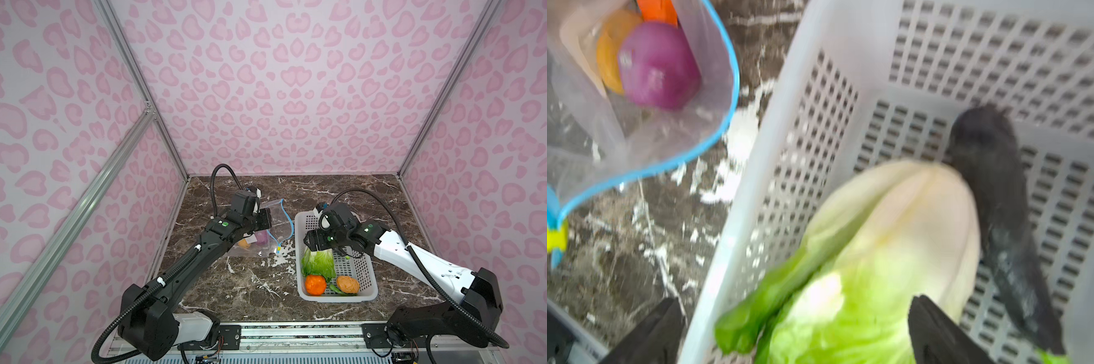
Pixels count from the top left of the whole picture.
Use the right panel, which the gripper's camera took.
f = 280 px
Operator: Q: lateral offset of the dark cucumber at 1000,179 from the end effector's fingertips.
[A] left 0.137 metres
[B] right 0.137 metres
Robot: B
Operator: Question for the scene: gripper goes 0.053 metres ahead in its facing direction — is the dark cucumber at 1000,179 still beyond it?
[A] Yes
[B] No
Robot: A
